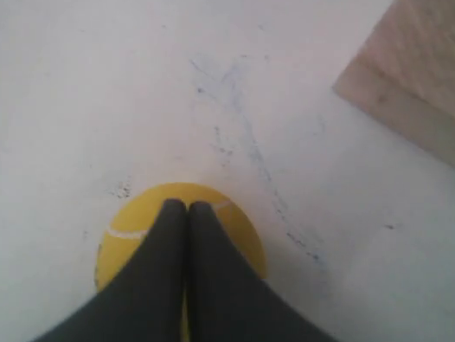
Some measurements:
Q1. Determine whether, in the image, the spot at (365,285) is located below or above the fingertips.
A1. The spot at (365,285) appears below the fingertips in the image.

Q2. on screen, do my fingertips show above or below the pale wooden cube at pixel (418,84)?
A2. The fingertips appear below the pale wooden cube at pixel (418,84) in the image.

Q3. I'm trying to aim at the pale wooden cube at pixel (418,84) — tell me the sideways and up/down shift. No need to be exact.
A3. I'd say 6 cm right and 4 cm up.

